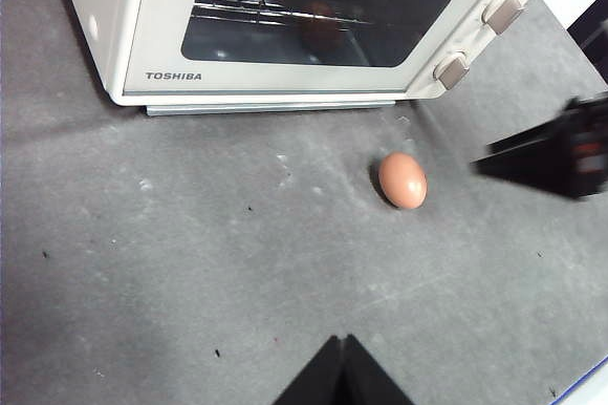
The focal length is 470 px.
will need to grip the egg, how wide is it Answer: 44 millimetres
